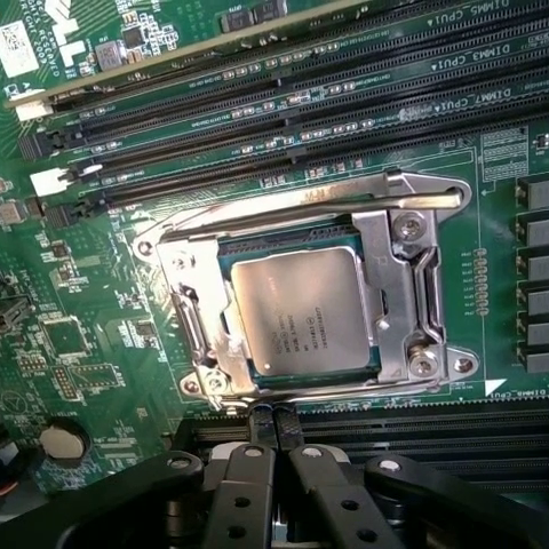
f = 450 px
Operator: What would you say the width of the cpu is? A rough figure will do. Reply in plain English.
Robot: Width-wise, the cpu comes in at 0.04 m.
Operator: distance camera the metal-framed socket
A rough figure will do. Reply in plain English.
Robot: The metal-framed socket is at a depth of 0.13 m.
Operator: ok so the green motherboard and the cpu, which one is further away from the camera in this shot
Reply in plain English.
Robot: Of the green motherboard and the cpu, the one with the larger depth is the green motherboard.
Operator: Estimate the real-world distance between the green motherboard near (88, 332) and the cpu near (307, 312). A rough figure will do. Reply in plain English.
Robot: Measured point to point, the green motherboard and the cpu are 0.08 m apart.
